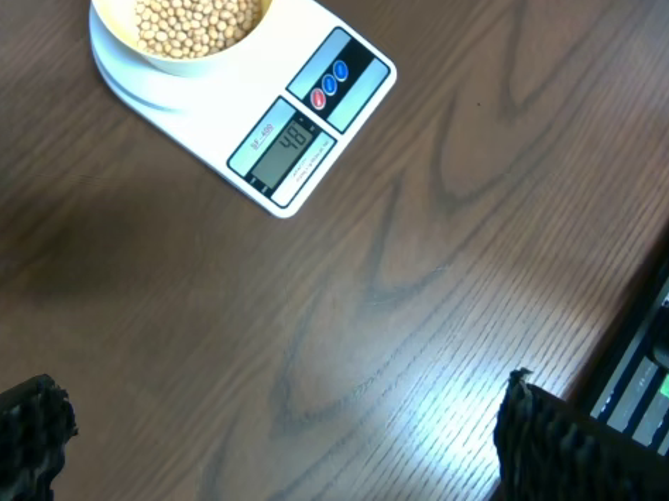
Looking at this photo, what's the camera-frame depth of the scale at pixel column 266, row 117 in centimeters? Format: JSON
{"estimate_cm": 34.2}
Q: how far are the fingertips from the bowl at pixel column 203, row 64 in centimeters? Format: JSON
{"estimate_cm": 24.9}
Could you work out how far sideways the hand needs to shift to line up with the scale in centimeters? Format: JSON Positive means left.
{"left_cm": 1.7}
